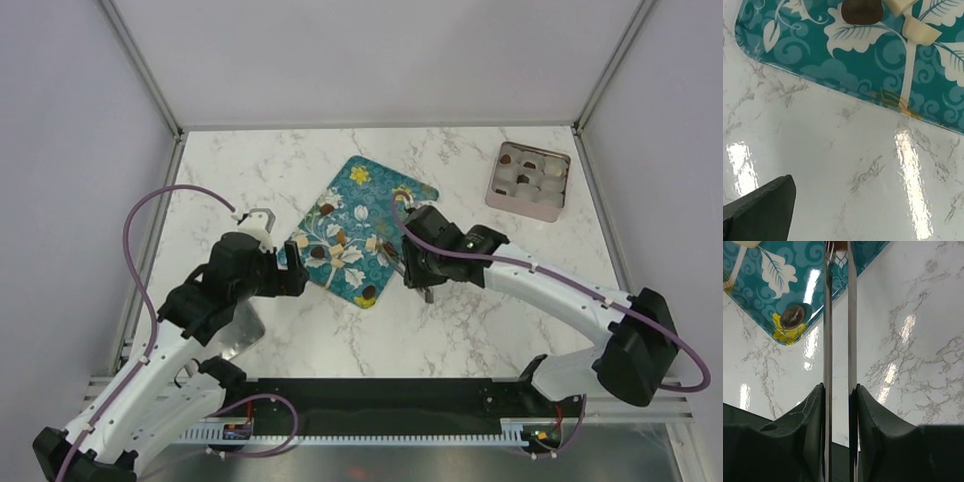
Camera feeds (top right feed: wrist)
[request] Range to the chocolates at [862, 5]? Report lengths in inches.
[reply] 10.9 inches.
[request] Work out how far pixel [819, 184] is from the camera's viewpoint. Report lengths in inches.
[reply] 11.6 inches.
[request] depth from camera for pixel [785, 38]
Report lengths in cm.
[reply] 29.2 centimetres.
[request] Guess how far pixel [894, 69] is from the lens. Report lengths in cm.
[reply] 30.1 centimetres.
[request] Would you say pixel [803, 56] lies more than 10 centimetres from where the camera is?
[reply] Yes.
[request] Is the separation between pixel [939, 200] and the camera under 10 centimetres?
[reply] No.
